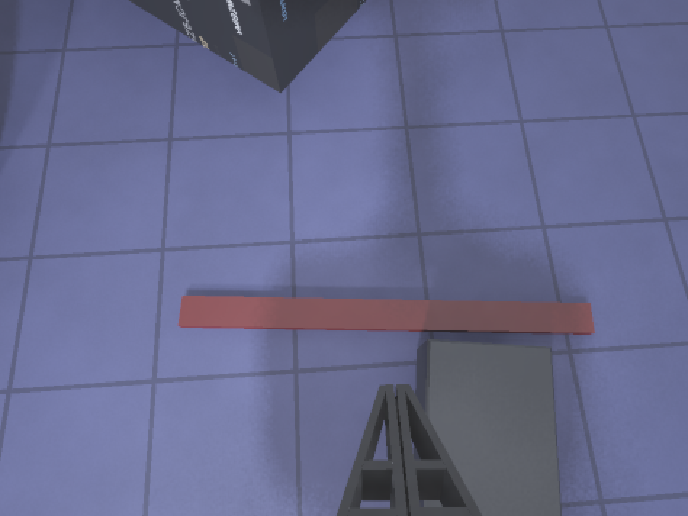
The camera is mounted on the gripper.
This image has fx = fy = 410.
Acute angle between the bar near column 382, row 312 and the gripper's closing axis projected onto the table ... 1 degree
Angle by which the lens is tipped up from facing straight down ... 21 degrees
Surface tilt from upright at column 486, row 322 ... 90 degrees
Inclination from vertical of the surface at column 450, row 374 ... 90 degrees
